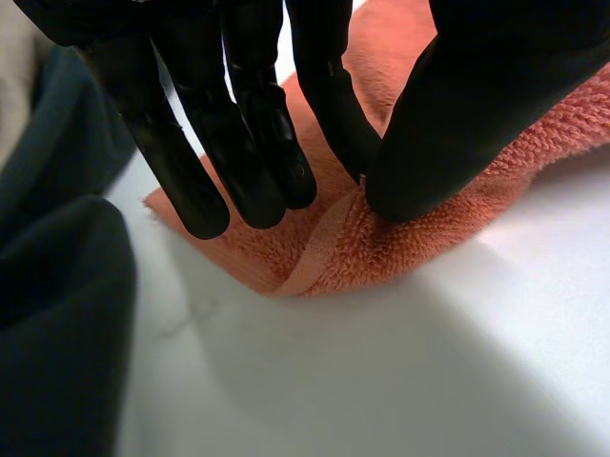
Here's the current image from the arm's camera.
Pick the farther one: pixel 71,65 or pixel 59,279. Pixel 71,65 is farther.
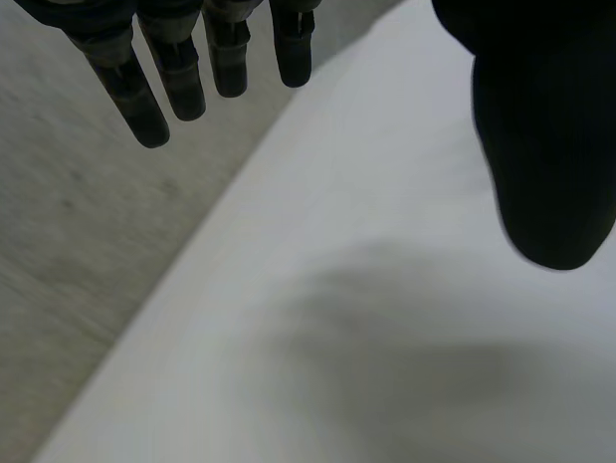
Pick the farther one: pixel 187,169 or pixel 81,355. Pixel 187,169 is farther.
